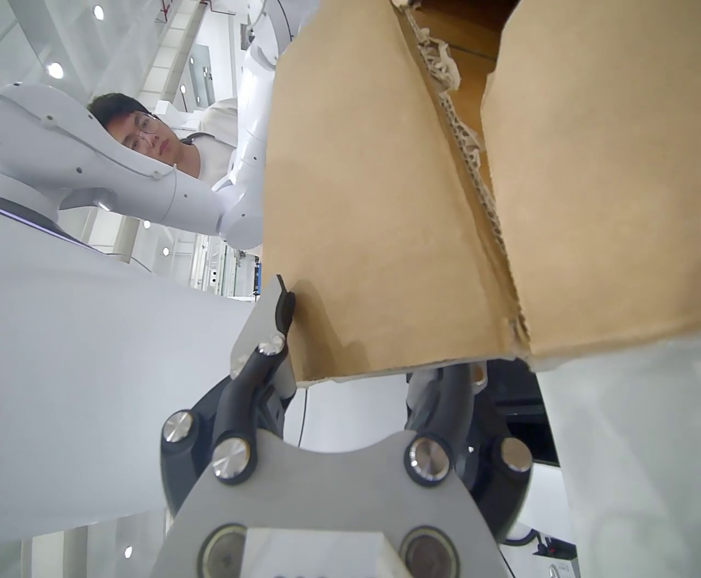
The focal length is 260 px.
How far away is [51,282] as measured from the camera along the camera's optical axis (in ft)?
0.648

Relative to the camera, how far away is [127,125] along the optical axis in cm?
63.0

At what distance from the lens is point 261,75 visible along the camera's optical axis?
33.6 cm

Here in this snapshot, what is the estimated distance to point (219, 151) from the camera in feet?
2.736

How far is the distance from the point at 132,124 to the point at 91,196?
477 millimetres

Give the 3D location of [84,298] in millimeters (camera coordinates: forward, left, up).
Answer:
(213, 213, -14)

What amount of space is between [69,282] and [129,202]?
194 millimetres

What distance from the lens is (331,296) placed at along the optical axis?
13.1 cm

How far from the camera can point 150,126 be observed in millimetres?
676

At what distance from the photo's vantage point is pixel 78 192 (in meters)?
0.309

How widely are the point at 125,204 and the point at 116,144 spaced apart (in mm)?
77

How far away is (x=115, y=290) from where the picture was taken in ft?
0.767

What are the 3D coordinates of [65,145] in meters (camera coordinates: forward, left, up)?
(0.261, 0.292, 0.147)

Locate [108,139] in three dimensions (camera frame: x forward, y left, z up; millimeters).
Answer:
(306, 281, 176)

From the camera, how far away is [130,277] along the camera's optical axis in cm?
25.0
